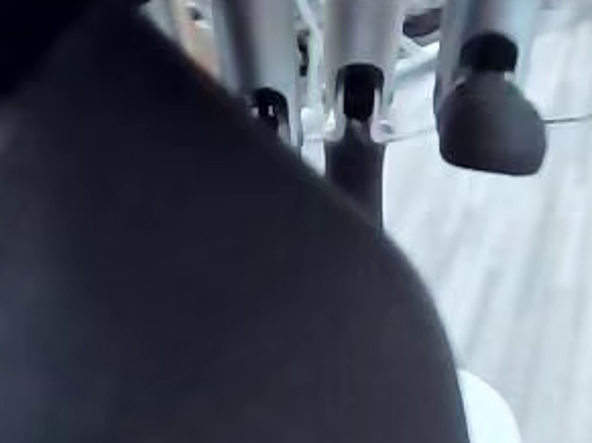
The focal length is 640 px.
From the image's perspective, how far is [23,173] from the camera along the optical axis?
0.205 feet

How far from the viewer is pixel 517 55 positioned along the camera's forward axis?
0.388ft

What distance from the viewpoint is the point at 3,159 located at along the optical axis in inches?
2.42

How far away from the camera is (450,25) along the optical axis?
0.380ft

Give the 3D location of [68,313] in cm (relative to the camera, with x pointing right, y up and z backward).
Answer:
(-2.4, -1.0, -6.6)

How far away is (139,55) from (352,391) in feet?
0.167

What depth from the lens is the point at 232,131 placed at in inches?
3.15

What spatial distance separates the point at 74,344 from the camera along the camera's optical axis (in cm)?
6.8

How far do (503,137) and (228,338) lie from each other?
71 millimetres

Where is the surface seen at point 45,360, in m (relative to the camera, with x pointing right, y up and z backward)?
(-0.026, -0.015, -0.067)

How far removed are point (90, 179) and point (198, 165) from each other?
13 mm

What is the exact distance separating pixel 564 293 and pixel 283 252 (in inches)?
40.72

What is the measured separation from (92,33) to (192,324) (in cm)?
3.5

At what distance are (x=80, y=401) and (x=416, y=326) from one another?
0.159ft

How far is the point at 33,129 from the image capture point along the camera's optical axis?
64 millimetres

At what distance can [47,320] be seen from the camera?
0.065 metres

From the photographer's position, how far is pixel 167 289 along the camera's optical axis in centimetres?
7.3

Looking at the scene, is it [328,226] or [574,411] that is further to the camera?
[574,411]

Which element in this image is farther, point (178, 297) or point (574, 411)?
point (574, 411)

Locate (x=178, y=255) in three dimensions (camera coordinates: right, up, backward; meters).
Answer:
(-0.014, -0.004, -0.074)

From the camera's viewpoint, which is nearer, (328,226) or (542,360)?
(328,226)
